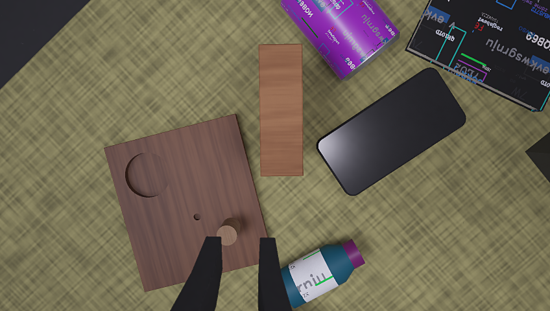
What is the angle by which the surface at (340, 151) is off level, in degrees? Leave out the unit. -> 0
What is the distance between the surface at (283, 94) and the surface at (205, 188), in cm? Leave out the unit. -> 19.3
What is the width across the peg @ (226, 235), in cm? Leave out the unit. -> 2.2
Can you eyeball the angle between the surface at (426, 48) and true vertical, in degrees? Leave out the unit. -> 90
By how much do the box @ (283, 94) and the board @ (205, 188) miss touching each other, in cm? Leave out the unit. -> 2.1
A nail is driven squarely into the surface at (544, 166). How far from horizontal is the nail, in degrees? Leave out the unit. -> 0
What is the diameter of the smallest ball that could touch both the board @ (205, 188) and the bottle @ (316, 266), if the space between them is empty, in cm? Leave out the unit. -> 1.2
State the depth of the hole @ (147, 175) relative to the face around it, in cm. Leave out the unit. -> 0.8
